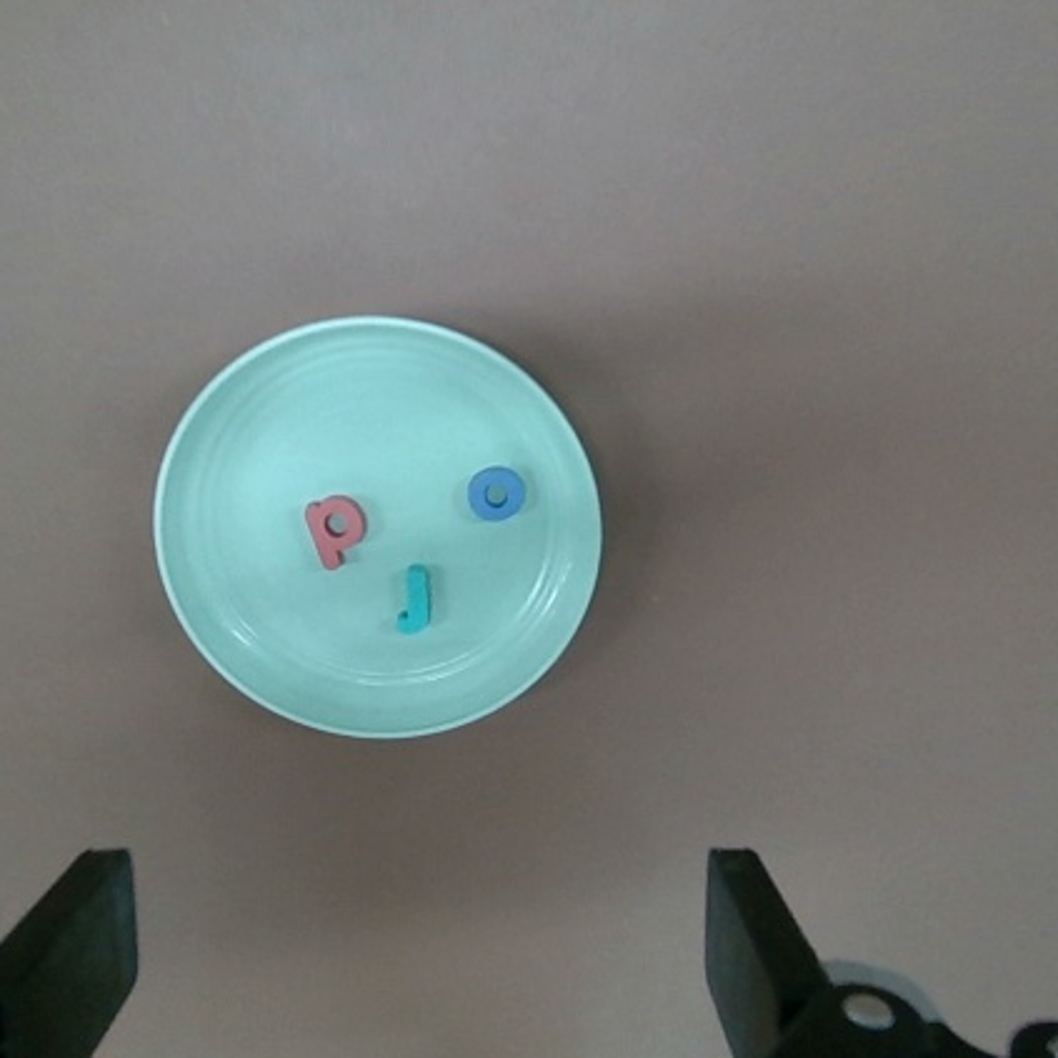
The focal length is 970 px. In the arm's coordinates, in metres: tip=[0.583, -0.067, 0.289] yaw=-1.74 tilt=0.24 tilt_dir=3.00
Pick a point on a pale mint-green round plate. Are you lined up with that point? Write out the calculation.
Pale mint-green round plate: pixel (373, 411)
Where the gripper would land: (455, 436)
Gap right in the picture: about -0.036 m
Gap up in the picture: about 0.012 m
Picture right, in the arm's axes = (cos(yaw), sin(yaw)) = (cos(-1.74), sin(-1.74)) = (-0.168, -0.986)
Picture up, in the arm's axes = (-sin(yaw), cos(yaw)) = (0.986, -0.168)
Move = gap right * picture right + gap up * picture up = -0.036 * (-0.168, -0.986) + 0.012 * (0.986, -0.168) = (0.018, 0.033) m
Goal = tip + move = (0.583, -0.067) + (0.018, 0.033) = (0.601, -0.034) m
Length of the move = sqrt(0.018^2 + 0.033^2) = 0.038 m
Lined up (within 0.02 m)? 0.038 >= 0.02, so no
